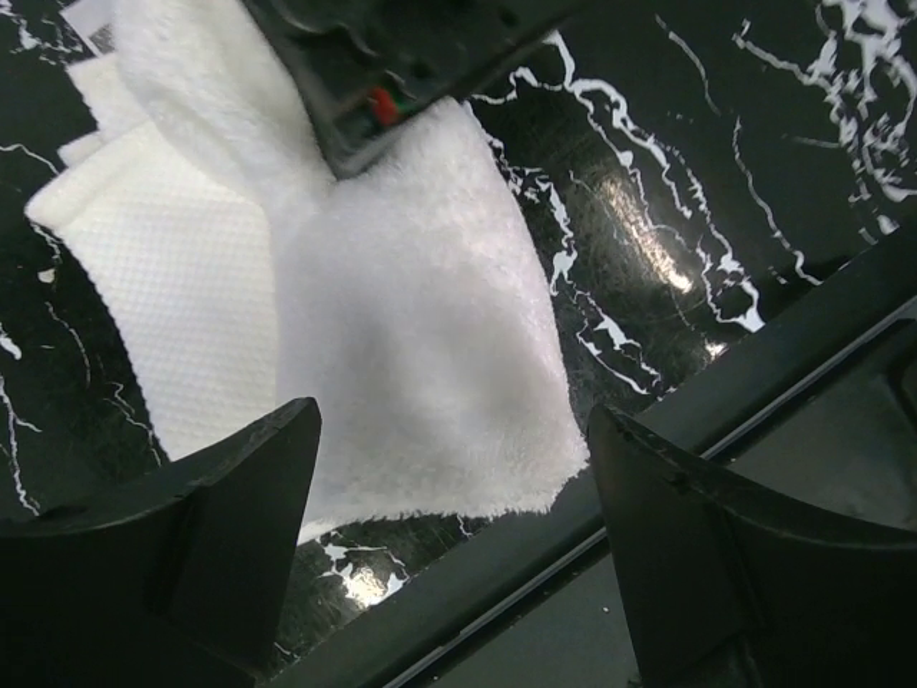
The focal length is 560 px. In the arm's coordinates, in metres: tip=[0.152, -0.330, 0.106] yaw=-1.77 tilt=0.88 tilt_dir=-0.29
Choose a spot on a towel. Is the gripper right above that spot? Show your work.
Towel: at (383, 294)
Going straight down, the gripper lands at: (444, 410)
Error right in the picture ≈ -0.019 m
Error up in the picture ≈ 0.036 m
Picture right, in the arm's axes = (cos(yaw), sin(yaw)) = (cos(-1.77), sin(-1.77)) = (-0.198, -0.980)
Picture up, in the arm's axes = (-sin(yaw), cos(yaw)) = (0.980, -0.198)
Move = error right · picture right + error up · picture up = -0.019 · (-0.198, -0.980) + 0.036 · (0.980, -0.198) = (0.039, 0.011) m
New position = tip + move = (0.152, -0.330) + (0.039, 0.011) = (0.191, -0.319) m
Length of the move = √(0.039² + 0.011²) = 0.041 m
Lined up (within 0.02 m)? 0.041 ≥ 0.02, so no
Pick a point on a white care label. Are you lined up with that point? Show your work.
White care label: at (90, 32)
Going straight down, the gripper lands at: (444, 410)
Error right in the picture ≈ -0.143 m
Error up in the picture ≈ 0.151 m
Picture right, in the arm's axes = (cos(yaw), sin(yaw)) = (cos(-1.77), sin(-1.77)) = (-0.198, -0.980)
Picture up, in the arm's axes = (-sin(yaw), cos(yaw)) = (0.980, -0.198)
Move = error right · picture right + error up · picture up = -0.143 · (-0.198, -0.980) + 0.151 · (0.980, -0.198) = (0.176, 0.110) m
New position = tip + move = (0.152, -0.330) + (0.176, 0.110) = (0.328, -0.220) m
Length of the move = √(0.176² + 0.110²) = 0.208 m
Lined up (within 0.02 m)? 0.208 ≥ 0.02, so no
